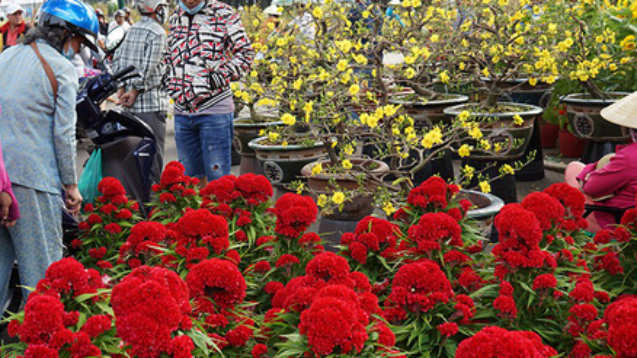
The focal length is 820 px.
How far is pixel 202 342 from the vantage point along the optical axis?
2322mm

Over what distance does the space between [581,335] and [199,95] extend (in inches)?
149

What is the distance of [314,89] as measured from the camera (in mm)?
6273

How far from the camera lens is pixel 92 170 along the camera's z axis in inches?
201

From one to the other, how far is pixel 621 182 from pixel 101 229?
2947 mm

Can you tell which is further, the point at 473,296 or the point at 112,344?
the point at 473,296

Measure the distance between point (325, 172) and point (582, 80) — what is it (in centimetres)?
340

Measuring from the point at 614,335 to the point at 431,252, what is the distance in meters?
1.32

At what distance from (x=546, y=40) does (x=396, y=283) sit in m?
5.51

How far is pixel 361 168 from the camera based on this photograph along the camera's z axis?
5.48 meters

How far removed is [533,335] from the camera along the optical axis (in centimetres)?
213

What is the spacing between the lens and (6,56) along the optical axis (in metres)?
4.09

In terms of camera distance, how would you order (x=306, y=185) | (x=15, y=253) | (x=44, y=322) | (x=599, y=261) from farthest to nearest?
(x=306, y=185)
(x=15, y=253)
(x=599, y=261)
(x=44, y=322)

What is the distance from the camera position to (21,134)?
13.1 ft

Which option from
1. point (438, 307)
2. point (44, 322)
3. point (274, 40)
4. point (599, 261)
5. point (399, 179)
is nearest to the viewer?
point (44, 322)

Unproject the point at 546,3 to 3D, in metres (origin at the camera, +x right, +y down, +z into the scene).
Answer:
(2.70, -2.08, 9.74)

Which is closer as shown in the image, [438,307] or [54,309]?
[54,309]

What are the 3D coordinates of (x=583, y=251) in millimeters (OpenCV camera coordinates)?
(1227, 333, 3791)

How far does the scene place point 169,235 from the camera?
12.3ft

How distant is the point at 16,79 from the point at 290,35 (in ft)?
10.5

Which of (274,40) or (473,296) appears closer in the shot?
(473,296)

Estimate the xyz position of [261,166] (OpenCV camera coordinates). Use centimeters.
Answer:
(-53, -11, 759)

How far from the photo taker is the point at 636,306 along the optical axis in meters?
2.12
